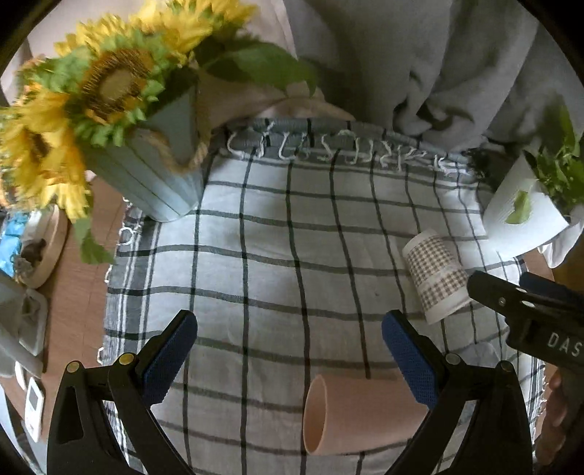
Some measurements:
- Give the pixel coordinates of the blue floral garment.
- not in view
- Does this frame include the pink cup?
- yes
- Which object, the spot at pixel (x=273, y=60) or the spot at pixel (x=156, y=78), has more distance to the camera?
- the spot at pixel (x=273, y=60)
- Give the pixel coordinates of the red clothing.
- no red clothing visible
